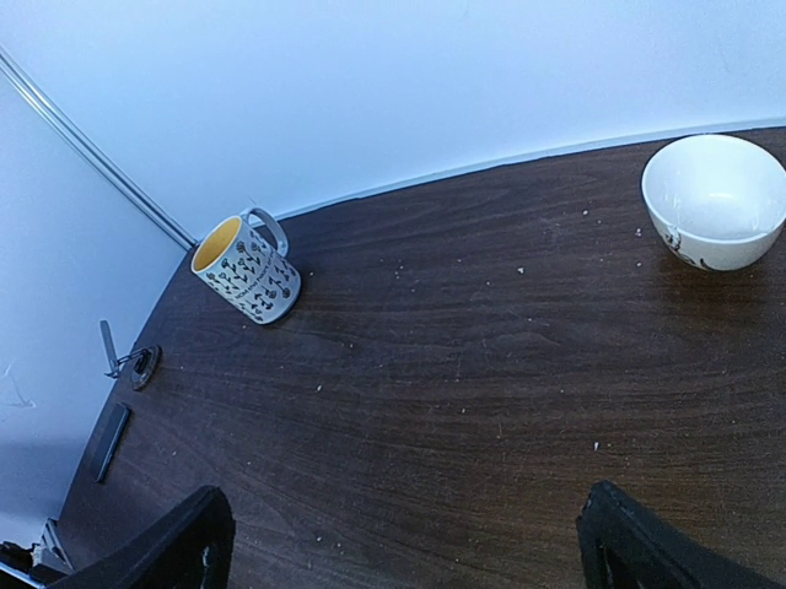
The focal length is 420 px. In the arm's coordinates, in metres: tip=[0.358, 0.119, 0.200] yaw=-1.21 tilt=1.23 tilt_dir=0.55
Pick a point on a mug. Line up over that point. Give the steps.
Mug: at (246, 270)
Where the gripper would land: (551, 561)
Error right in the image: about -0.251 m
Error up in the image: about 0.309 m
Image right, in the arm's axes = (cos(yaw), sin(yaw)) = (cos(-1.21), sin(-1.21)) = (0.353, -0.936)
Image up, in the arm's axes = (-sin(yaw), cos(yaw)) = (0.936, 0.353)
Move = error right * image right + error up * image up = -0.251 * (0.353, -0.936) + 0.309 * (0.936, 0.353) = (0.201, 0.344) m
Target = tip + move = (0.358, 0.119) + (0.201, 0.344) = (0.559, 0.463) m
Distance to move = sqrt(0.201^2 + 0.344^2) = 0.398 m
Lined up before moving (within 0.02 m)? 0.398 >= 0.02, so no
